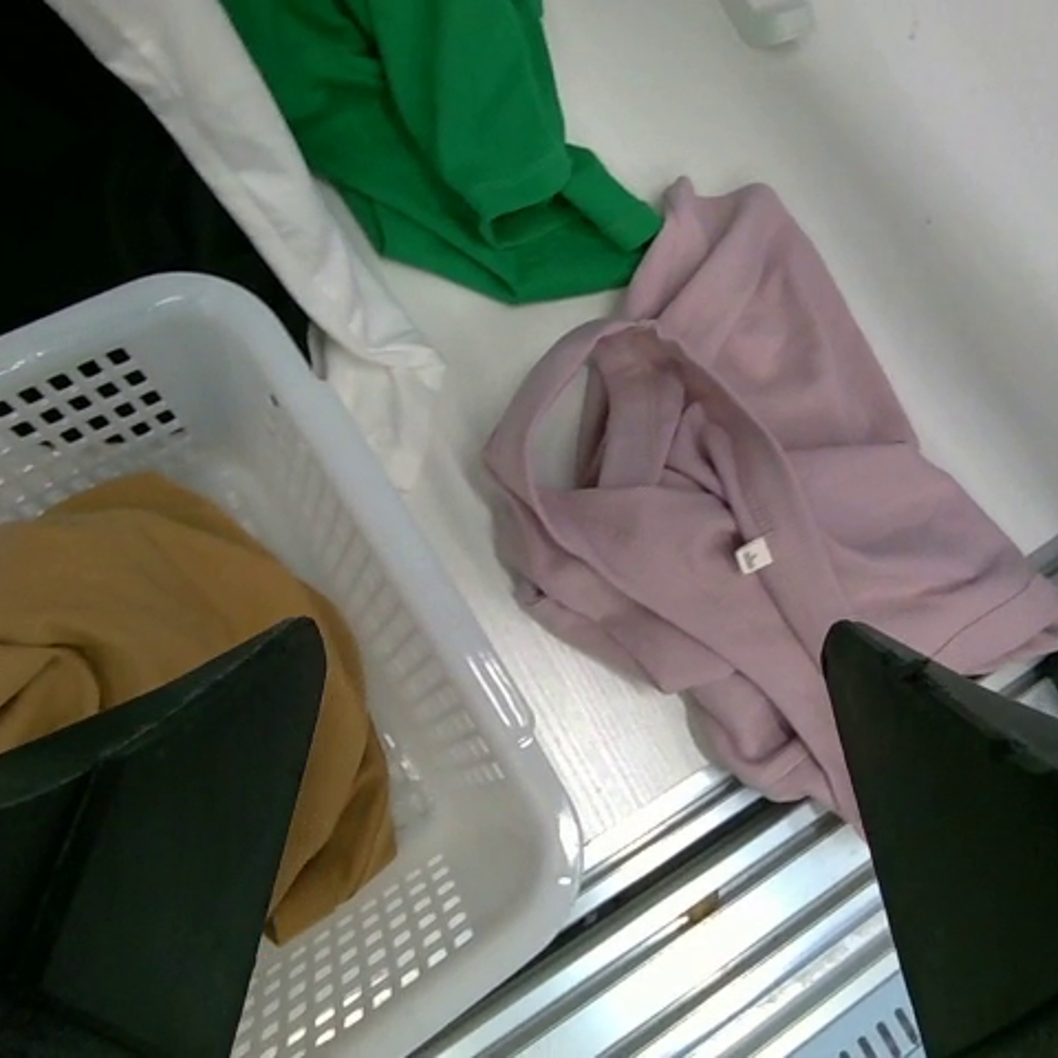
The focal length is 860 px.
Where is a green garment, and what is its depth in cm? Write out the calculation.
Position in the image: (419, 104)
Edge pixels: (338, 189), (552, 71)
Span in the image = √((552 - 338)² + (189 - 71)²) = 244 px
Physical span ≈ 12.1 cm
Distance = focal length · physical span / span in the image = 860 · 12.1 / 244 = 42.6 cm
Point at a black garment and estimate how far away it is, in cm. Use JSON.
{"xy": [38, 188], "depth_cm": 31.7}
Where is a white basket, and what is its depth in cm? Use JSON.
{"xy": [170, 375], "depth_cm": 32.2}
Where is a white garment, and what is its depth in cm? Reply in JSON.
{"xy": [179, 54], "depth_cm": 27.1}
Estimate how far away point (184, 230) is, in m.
0.338
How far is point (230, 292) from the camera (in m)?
0.300
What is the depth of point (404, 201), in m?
0.409
